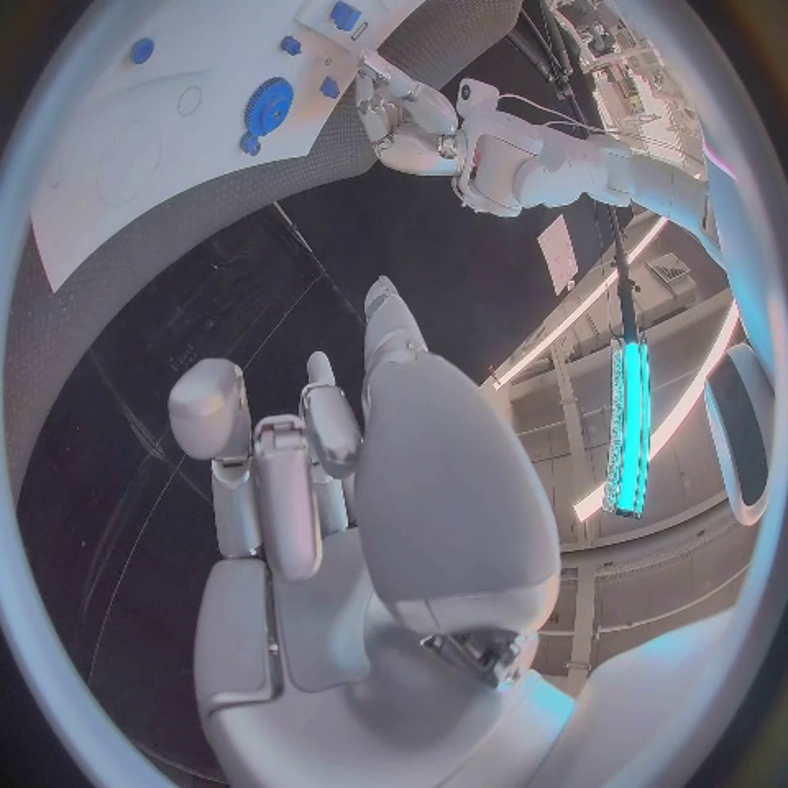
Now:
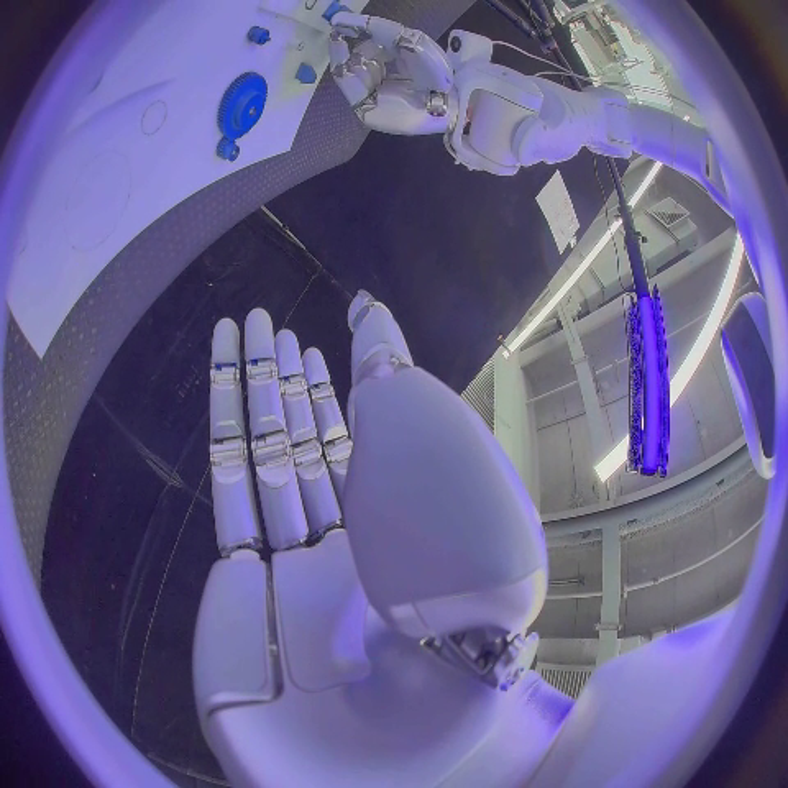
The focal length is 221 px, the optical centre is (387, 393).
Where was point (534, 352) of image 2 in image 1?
[524, 388]
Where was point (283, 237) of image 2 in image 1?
[291, 236]
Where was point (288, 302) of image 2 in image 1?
[288, 299]
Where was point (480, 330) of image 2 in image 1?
[471, 358]
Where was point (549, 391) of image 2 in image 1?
[536, 428]
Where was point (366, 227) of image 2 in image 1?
[372, 241]
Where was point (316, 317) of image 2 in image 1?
[313, 319]
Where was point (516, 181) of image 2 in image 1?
[518, 222]
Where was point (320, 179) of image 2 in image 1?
[334, 187]
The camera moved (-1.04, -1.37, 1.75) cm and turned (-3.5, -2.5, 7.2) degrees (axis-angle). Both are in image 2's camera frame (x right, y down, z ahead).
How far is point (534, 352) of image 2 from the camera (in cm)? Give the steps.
Match in image 1: (524, 388)
Lens distortion: too large to triangulate
Depth by eye ~ 260.2 cm
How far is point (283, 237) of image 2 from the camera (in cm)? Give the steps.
Match in image 1: (291, 236)
Lens distortion: too large to triangulate
Depth by eye ~ 78.4 cm
